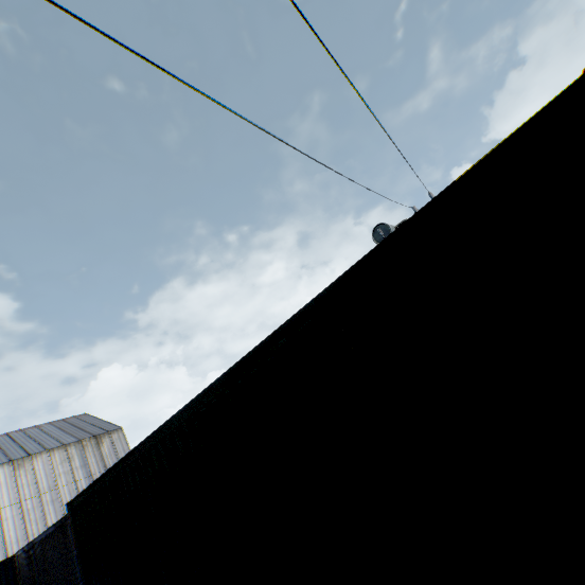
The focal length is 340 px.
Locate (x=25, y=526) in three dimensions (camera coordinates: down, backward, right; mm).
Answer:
(20669, -29259, -23435)

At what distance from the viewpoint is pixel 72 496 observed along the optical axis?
3246cm

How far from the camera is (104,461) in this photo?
118 ft

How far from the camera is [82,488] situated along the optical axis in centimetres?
3335

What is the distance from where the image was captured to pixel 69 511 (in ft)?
27.4

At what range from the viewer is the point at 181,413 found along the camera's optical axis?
185 inches

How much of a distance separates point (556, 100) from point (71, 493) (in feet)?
143

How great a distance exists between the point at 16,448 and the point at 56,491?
780 cm

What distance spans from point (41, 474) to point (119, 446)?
717 cm

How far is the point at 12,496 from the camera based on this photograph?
99.5ft

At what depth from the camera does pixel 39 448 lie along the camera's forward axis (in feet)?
115

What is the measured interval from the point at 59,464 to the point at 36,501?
3.61 m

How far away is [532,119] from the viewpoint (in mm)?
1990

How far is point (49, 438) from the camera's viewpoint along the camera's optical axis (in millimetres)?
38243

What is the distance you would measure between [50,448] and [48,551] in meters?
27.1

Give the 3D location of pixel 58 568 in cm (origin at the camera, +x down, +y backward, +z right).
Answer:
(1022, -1216, -861)

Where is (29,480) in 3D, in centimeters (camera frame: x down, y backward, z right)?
(1799, -3178, -2499)
